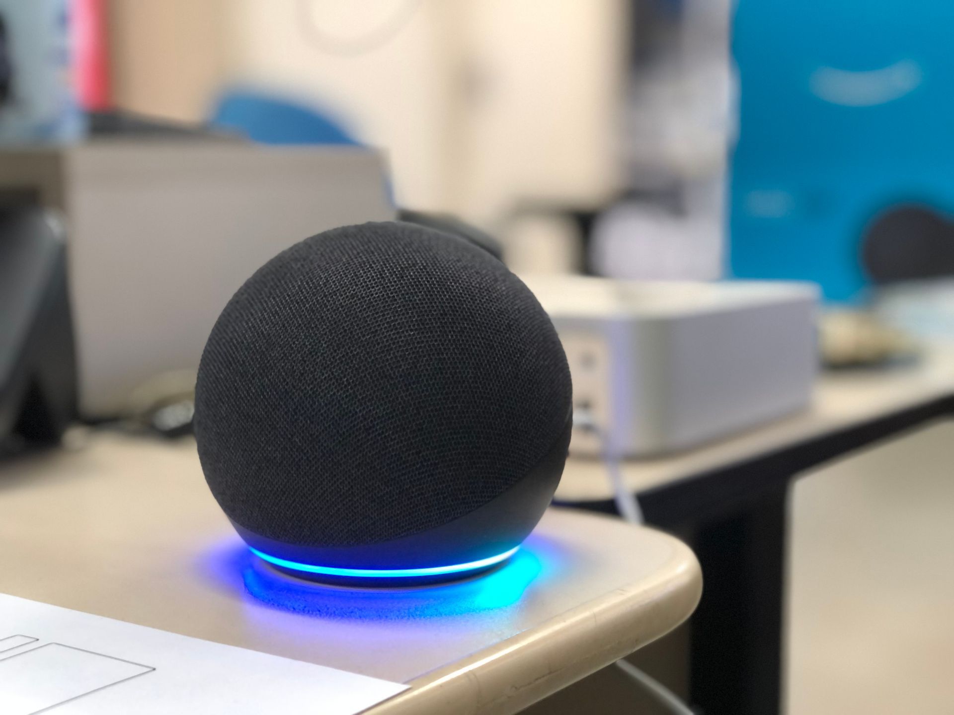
Depth estimate for the smart speaker seen at (381,408), please. Reply in plain English. Answer: That's 0.444 metres.
Depth estimate for the spot at (666,325), please. Reply in plain English. Answer: That's 0.661 metres.
Depth estimate for the spot at (33,289), please. Reply in plain English. Answer: That's 0.655 metres.
Depth estimate for the spot at (495,423), please. Reply in plain English. Answer: That's 0.453 metres.
